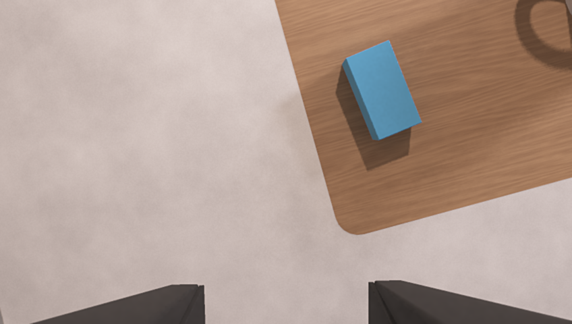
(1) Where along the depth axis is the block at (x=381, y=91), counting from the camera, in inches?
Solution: about 12.2 in
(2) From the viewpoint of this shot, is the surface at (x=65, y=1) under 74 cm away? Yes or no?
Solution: yes
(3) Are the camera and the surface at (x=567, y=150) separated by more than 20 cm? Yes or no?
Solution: yes
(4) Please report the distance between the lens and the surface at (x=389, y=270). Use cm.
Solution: about 34.7 cm
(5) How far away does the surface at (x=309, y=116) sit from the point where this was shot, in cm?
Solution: about 34.0 cm
